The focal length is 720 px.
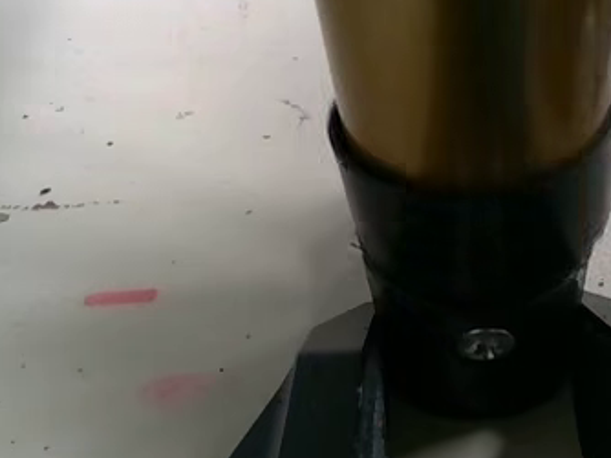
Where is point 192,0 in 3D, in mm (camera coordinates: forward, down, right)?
(174, -53, -26)

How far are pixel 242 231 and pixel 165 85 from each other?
46 millimetres

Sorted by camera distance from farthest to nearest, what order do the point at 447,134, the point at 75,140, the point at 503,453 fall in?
1. the point at 75,140
2. the point at 503,453
3. the point at 447,134

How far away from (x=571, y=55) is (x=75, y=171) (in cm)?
10.3

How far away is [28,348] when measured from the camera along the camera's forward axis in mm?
114

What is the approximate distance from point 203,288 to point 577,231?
0.06 metres

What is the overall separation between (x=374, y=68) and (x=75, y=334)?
2.85 inches

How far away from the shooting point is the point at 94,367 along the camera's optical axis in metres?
0.11

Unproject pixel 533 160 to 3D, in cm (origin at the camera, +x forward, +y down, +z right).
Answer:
(6.3, -0.6, 2.0)

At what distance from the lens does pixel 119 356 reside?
11.0 centimetres

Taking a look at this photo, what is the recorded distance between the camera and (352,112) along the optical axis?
0.07 metres

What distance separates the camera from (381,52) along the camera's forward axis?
60 millimetres

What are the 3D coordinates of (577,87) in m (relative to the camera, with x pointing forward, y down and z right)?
(0.061, -0.012, 0.024)

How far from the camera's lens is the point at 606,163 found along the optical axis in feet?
0.23

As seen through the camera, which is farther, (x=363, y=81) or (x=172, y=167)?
(x=172, y=167)

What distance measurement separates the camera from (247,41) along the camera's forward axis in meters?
0.16

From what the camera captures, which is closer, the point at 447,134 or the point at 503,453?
the point at 447,134

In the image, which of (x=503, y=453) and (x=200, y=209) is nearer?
(x=503, y=453)

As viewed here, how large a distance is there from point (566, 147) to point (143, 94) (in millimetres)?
107

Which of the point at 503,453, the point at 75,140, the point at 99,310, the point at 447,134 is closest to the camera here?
the point at 447,134

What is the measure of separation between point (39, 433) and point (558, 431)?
0.07 metres

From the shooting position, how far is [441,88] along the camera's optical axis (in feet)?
0.20

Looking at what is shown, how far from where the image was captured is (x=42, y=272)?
0.12 meters
